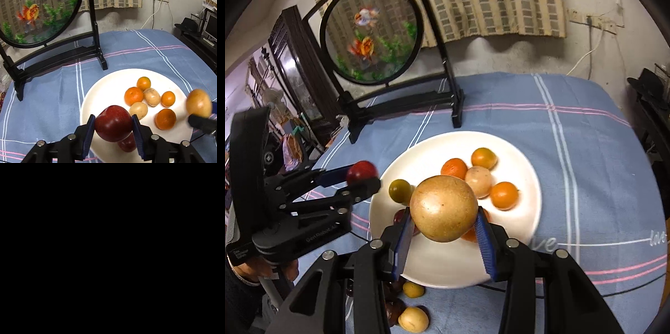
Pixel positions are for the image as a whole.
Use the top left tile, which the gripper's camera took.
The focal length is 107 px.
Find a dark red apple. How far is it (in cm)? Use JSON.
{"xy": [113, 122], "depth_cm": 9.9}
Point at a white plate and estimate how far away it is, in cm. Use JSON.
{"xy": [106, 87], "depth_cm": 27.0}
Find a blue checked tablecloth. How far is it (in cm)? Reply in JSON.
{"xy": [47, 101], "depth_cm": 26.9}
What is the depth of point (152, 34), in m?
0.465
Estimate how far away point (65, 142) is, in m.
0.067
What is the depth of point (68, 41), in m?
0.297
